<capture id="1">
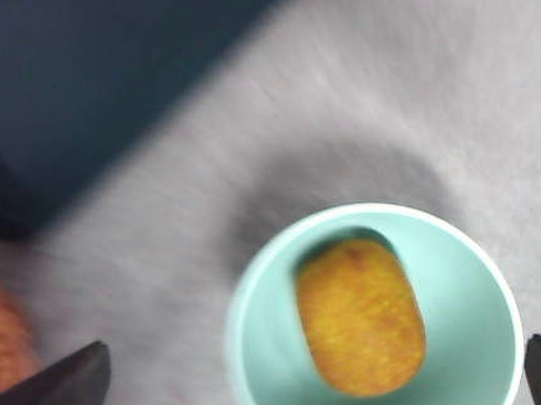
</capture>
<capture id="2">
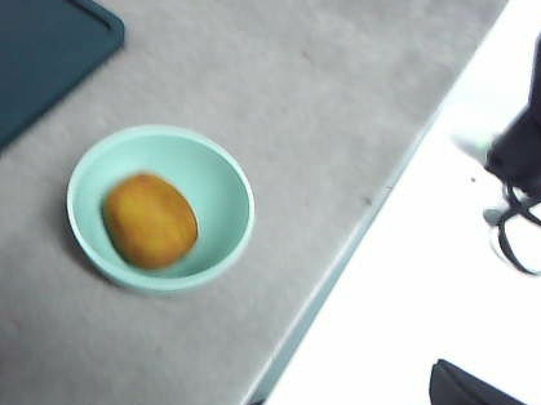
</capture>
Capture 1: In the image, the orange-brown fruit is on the right.
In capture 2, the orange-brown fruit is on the left.
